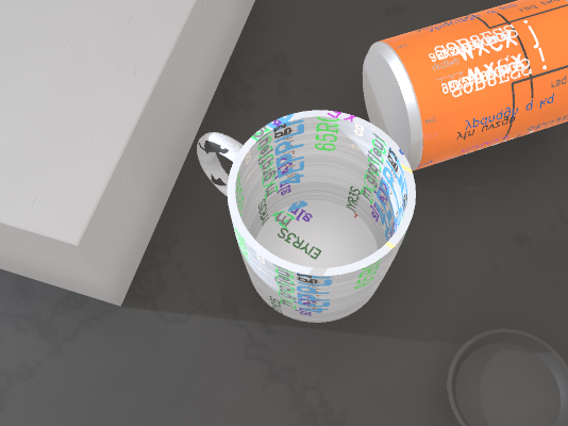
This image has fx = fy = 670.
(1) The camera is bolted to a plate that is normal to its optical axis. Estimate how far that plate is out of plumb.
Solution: Approximately 63°.
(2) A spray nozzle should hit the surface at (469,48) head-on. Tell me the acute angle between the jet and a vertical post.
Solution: Approximately 3°.
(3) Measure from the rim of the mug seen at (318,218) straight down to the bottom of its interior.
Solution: Approximately 77 mm.
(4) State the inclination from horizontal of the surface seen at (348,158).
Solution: Approximately 87°.
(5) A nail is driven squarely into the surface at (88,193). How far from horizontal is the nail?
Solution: Approximately 90°.
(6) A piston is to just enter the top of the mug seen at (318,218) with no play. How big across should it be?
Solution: Approximately 79 mm.
